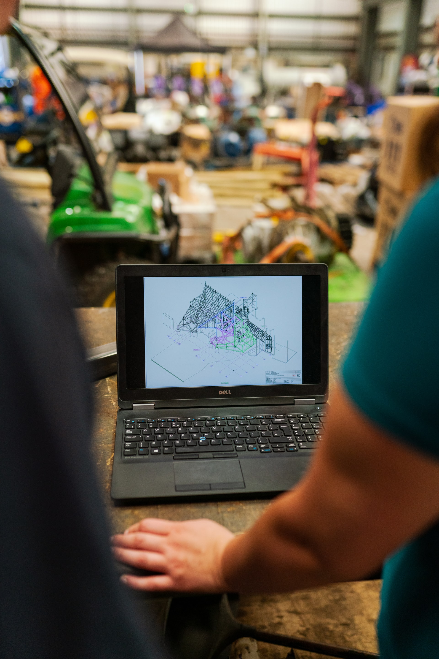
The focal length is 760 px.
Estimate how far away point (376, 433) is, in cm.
94.5
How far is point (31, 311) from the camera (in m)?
0.88
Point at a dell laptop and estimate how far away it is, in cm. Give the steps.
Pixel: (218, 378)
Edge pixels: (172, 499), (261, 265)
Size in the image = sqrt((261 - 172)^2 + (499 - 265)^2) = 250 px
Actual size: about 46.2 cm
Distance from the camera = focal length * actual size / size in the image = 760 * 46.2 / 250 = 140.4 cm
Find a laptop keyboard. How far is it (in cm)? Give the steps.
Pixel: (221, 435)
Edge pixels: (124, 439), (322, 432)
Size in the image = sqrt((322 - 124)^2 + (439 - 432)^2) = 198 px
Actual size: about 35.1 cm
Distance from the camera = focal length * actual size / size in the image = 760 * 35.1 / 198 = 134.7 cm
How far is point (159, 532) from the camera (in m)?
1.19
